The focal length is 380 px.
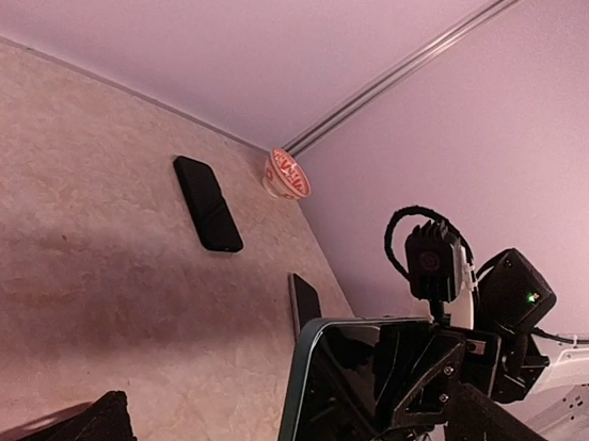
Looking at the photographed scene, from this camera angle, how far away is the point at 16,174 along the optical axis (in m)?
0.28

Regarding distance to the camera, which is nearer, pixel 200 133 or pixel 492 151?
pixel 200 133

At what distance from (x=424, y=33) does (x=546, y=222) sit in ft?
1.61

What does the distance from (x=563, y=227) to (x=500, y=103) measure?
29.8cm

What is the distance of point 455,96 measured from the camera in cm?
77.4

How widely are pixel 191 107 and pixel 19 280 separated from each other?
1.608 feet

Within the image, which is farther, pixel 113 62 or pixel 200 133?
pixel 200 133

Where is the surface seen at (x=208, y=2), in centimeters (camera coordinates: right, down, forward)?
(-12.0, -31.1, 46.5)

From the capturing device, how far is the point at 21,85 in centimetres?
32.3

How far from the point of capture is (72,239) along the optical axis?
11.80 inches

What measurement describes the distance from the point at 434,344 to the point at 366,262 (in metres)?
0.60

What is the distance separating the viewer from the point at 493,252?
27.54 inches

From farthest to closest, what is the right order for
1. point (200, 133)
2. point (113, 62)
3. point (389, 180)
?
point (389, 180) → point (200, 133) → point (113, 62)

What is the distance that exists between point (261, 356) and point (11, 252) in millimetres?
302

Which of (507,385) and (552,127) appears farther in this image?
(552,127)

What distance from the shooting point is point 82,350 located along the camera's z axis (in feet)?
0.82

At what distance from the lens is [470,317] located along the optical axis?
254 mm

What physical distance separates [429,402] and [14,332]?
289 millimetres

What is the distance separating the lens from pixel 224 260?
0.48 meters

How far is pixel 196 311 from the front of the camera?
1.268 feet

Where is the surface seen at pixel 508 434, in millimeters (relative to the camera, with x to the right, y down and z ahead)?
(47, 46, 64)

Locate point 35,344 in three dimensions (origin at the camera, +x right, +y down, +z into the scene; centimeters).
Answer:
(-18.7, 9.0, 21.8)

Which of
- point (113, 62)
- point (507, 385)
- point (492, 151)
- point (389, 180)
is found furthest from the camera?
point (389, 180)
